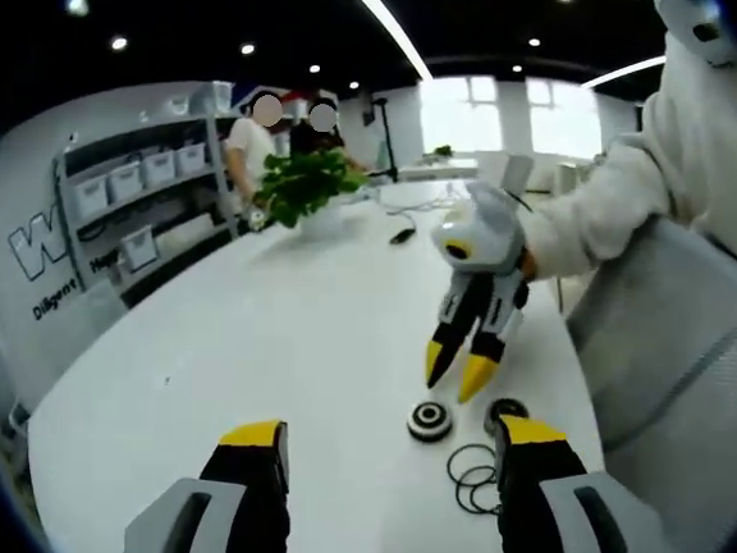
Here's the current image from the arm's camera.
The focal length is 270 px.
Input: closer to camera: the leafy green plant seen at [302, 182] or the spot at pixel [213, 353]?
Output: spot at pixel [213, 353]
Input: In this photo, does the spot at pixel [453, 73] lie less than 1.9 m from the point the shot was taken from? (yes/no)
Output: No.
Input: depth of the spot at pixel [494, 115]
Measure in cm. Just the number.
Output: 384.4
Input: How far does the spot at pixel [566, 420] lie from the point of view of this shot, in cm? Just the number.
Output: 18.4
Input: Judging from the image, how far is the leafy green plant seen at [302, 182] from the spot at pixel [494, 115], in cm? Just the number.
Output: 469.4
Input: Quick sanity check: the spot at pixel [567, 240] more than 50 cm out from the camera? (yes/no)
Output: No.
